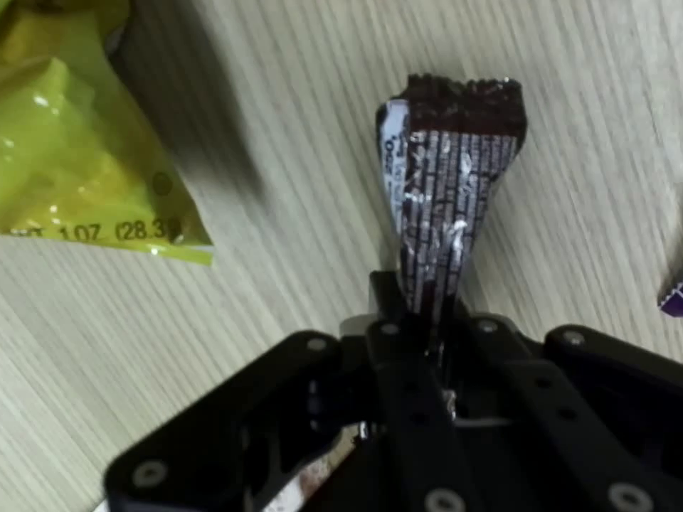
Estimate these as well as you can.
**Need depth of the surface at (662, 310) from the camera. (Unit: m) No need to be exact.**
0.18 meters

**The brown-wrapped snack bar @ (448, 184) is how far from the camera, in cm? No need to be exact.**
12 centimeters

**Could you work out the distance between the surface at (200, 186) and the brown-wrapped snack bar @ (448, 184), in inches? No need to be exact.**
4 inches

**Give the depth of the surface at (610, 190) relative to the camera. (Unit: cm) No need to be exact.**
17 centimeters

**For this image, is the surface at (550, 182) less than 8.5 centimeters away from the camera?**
no

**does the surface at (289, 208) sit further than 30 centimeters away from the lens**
no

